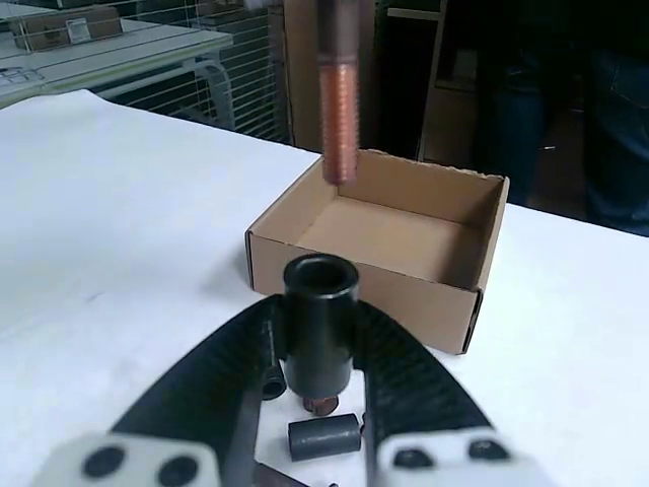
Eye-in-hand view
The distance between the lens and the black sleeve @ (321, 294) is 11.9 centimeters.
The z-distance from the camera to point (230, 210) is 42.5 centimeters.
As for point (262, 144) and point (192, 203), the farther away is point (262, 144).
